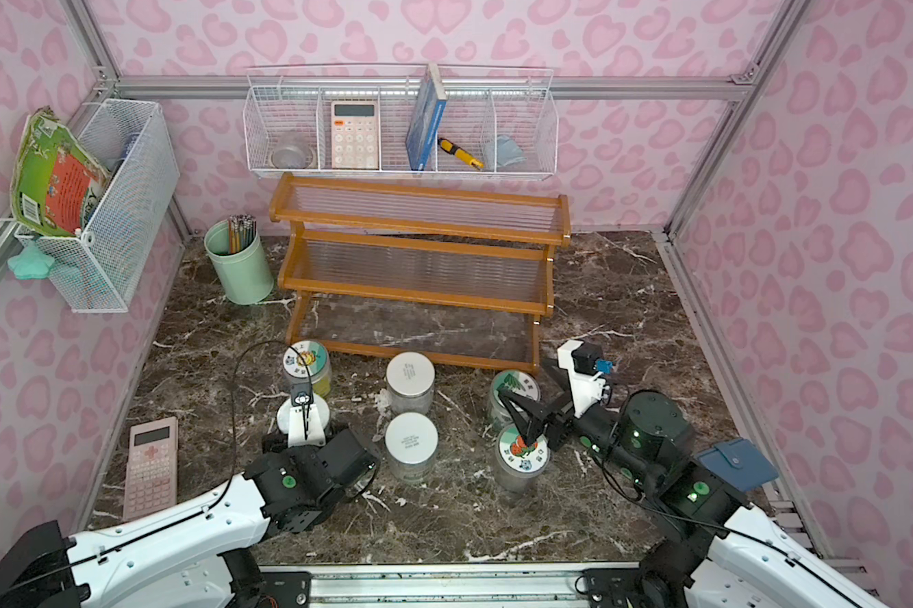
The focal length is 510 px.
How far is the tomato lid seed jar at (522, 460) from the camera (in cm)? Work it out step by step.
Edges: (497, 456), (547, 463)
Real size ~ 7.8 cm
Size in pixels = sqrt((547 - 497)**2 + (463 - 456)**2) = 50 px
Distance from the camera = focal length * real size / size in pixels = 510 * 7.8 / 50 = 79.6 cm
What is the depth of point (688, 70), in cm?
97.0
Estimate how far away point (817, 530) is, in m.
0.851
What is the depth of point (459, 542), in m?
0.803
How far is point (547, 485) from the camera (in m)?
0.856
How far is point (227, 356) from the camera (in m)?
1.025
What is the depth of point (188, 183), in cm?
116.7
